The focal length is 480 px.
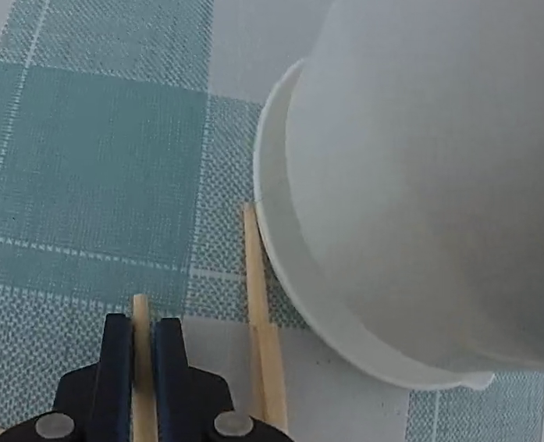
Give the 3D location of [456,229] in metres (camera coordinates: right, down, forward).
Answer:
(0.030, 0.001, 0.073)

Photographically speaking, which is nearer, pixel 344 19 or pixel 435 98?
pixel 435 98

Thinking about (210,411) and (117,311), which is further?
(117,311)

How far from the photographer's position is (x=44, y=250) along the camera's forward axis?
4.85 inches

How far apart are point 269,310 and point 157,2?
115 millimetres

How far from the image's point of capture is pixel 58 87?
0.454 feet

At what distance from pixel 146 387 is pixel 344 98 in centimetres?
8.7

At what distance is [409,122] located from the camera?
0.238 ft

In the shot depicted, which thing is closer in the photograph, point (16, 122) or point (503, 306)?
point (503, 306)

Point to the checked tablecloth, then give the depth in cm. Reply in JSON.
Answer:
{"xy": [62, 120], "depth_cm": 13.6}

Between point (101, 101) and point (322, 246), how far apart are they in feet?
0.27

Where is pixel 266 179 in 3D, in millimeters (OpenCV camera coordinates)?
(-1, -11, 132)

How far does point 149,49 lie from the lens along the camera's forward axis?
0.15 metres

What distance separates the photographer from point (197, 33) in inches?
6.35

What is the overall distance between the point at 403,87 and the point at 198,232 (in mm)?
84

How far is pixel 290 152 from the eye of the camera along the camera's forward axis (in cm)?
12.3

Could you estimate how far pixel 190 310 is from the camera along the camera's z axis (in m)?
0.13

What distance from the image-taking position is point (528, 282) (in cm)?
6.7
